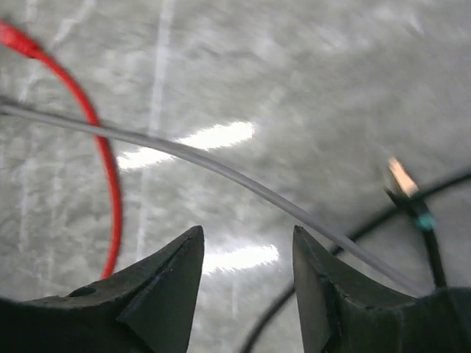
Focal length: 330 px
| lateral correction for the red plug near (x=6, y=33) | Left: 173 millimeters. |
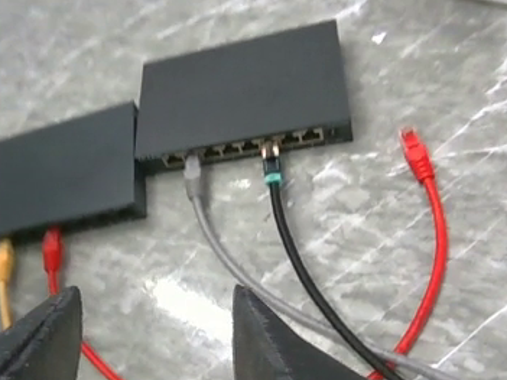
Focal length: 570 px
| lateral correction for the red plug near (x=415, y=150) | Right: 160 millimeters. |
